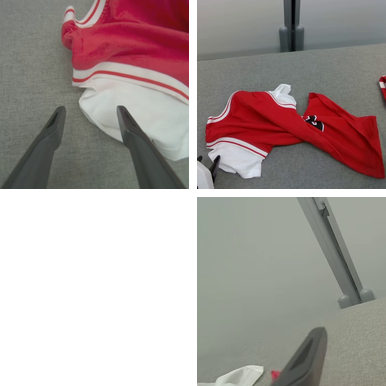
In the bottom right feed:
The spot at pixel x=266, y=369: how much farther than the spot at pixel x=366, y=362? 9 centimeters.
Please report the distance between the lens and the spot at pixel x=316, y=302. 78 centimeters.
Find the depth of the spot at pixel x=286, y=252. 73 centimeters.
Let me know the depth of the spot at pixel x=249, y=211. 71 centimeters.
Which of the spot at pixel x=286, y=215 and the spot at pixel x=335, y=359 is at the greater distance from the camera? The spot at pixel x=286, y=215.
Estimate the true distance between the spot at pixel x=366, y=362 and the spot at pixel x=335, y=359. 5 centimeters.
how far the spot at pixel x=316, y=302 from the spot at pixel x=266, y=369 44 centimeters.
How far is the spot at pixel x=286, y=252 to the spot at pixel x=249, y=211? 13 centimeters.
